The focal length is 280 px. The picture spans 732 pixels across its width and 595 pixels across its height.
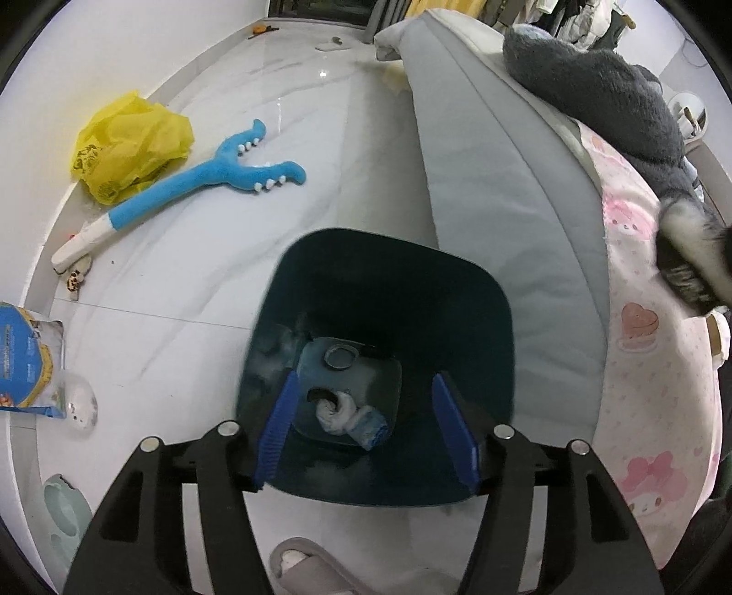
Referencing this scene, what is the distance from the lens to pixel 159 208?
50.0cm

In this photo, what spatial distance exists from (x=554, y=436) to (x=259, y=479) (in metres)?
0.200

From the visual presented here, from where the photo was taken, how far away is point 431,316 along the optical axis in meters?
0.356

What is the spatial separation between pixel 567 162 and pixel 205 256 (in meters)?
0.588

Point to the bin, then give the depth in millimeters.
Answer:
[476,293], 273 millimeters

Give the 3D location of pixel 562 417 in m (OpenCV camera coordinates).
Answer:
(0.145, 0.083, 0.157)

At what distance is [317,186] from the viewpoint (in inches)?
24.25

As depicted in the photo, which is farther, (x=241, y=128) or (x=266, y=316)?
(x=241, y=128)

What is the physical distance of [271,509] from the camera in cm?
36.0

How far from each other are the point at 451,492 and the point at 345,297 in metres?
0.250

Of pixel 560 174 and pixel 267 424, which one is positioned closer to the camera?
pixel 267 424

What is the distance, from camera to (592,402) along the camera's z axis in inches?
5.39

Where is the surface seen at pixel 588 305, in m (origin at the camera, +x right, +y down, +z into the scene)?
(0.166, 0.001, 0.160)

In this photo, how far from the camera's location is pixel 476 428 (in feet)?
0.256

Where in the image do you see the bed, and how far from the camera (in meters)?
(503,192), 0.256 meters

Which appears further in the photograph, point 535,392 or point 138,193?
point 138,193

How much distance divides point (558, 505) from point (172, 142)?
79.0cm

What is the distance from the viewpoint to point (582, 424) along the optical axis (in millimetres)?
138

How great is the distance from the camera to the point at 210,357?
0.430m
